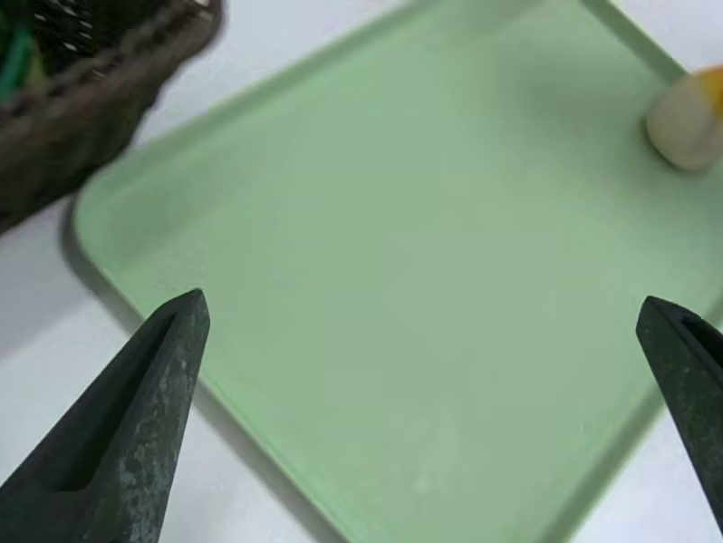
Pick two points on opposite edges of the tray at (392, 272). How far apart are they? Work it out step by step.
Physical span ≈ 27.1 cm
Edge pixels: (297, 64), (641, 434)
Span in pixels = √((641 - 297)² + (434 - 64)²) = 505 px
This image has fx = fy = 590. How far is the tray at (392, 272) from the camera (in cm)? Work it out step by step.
Depth = focal length · physical span / span in pixels = 590 · 27.1 / 505 = 31.7 cm
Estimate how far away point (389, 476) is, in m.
0.261
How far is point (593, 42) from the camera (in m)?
0.401
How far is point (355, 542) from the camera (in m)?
0.242
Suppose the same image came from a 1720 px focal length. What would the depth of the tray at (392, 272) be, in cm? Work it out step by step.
Depth = focal length · physical span / span in pixels = 1720 · 27.1 / 505 = 92.3 cm
